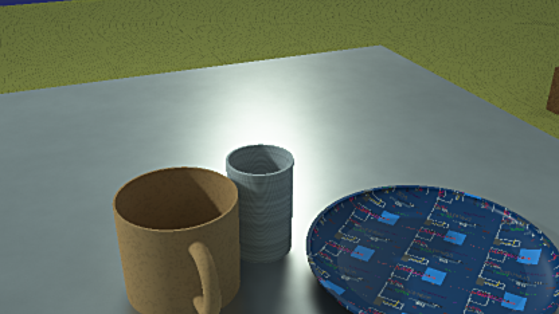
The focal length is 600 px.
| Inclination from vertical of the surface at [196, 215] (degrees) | 1 |
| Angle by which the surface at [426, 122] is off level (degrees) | 0 |
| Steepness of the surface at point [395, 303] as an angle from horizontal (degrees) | 0 |
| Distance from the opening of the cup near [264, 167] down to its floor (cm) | 7.2 |
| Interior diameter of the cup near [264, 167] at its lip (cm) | 4.5 |
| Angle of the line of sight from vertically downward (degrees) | 62 |
